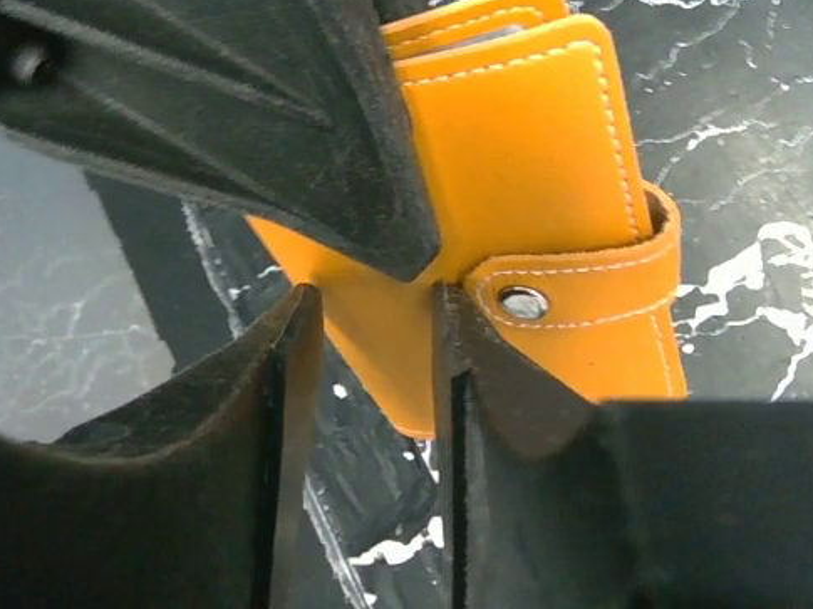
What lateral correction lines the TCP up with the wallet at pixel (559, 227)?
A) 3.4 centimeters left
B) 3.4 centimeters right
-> B
